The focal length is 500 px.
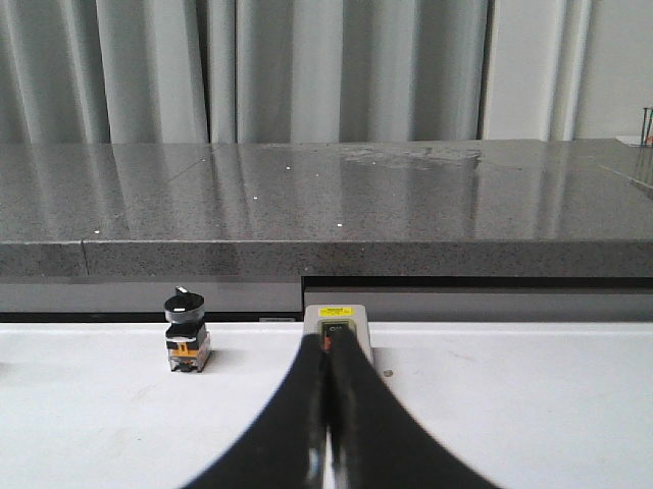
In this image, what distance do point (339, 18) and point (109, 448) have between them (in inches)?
35.49

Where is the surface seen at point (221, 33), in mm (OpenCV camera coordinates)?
(-205, -405, 1023)

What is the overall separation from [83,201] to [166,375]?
327mm

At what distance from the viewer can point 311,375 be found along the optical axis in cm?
9.1

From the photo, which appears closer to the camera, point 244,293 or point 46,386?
point 46,386

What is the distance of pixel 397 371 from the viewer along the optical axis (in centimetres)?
45.9

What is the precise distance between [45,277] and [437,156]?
26.25 inches

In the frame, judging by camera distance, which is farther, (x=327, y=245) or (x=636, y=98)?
(x=636, y=98)

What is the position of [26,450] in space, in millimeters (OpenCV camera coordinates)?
(-218, 160, 371)

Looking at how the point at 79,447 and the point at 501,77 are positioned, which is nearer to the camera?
the point at 79,447

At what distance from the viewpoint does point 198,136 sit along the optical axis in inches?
43.70

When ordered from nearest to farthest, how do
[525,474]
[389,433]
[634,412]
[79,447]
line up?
[389,433]
[525,474]
[79,447]
[634,412]

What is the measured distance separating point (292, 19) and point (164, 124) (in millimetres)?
358

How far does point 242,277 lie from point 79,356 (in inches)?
6.76

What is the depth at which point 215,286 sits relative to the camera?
544mm

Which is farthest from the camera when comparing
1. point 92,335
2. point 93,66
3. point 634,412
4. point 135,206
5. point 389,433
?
point 93,66

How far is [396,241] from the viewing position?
0.51m

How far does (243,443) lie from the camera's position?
0.233 ft

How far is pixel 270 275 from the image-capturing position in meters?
0.52

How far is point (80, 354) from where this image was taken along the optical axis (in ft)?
1.62

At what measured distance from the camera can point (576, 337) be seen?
0.51m

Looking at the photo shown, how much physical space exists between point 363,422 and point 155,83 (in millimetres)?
1130

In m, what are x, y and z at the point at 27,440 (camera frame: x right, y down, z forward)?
(-0.223, 0.157, 0.381)
